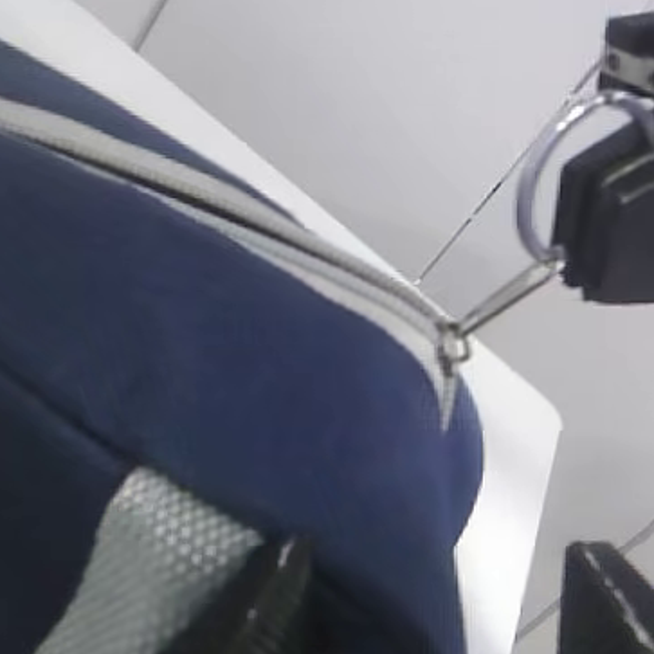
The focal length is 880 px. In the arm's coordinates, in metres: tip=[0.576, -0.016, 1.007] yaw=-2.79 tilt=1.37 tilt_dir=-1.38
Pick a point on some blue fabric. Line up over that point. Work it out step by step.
Blue fabric: at (186, 339)
Going straight down, the gripper lands at: (424, 616)
Error right in the image ≈ -0.044 m
Error up in the image ≈ 0.026 m
Image right, in the arm's axes = (cos(yaw), sin(yaw)) = (cos(-2.79), sin(-2.79)) = (-0.939, -0.344)
Image up, in the arm's axes = (-sin(yaw), cos(yaw)) = (0.344, -0.939)
Move = error right × image right + error up × image up = -0.044 × (-0.939, -0.344) + 0.026 × (0.344, -0.939) = (0.050, -0.009) m
Target = tip + move = (0.576, -0.016) + (0.050, -0.009) = (0.626, -0.025) m
Length of the move = √(0.050² + (-0.009)²) = 0.051 m
Lined up to begin with (within 0.02 m)? 0.051 ≥ 0.02, so no
